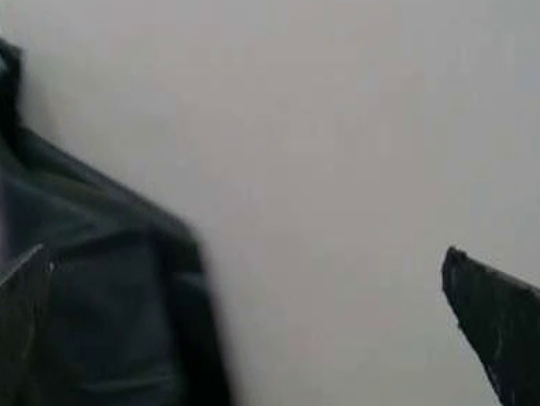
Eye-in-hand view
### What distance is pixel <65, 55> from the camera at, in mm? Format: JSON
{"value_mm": 371}

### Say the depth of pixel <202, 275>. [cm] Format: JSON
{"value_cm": 39.1}

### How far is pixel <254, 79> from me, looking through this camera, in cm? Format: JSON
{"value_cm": 37.7}

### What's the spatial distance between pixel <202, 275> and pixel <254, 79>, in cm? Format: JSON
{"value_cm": 13.0}

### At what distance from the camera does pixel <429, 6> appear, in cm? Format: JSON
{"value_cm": 37.3}

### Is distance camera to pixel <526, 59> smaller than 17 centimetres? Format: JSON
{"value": false}

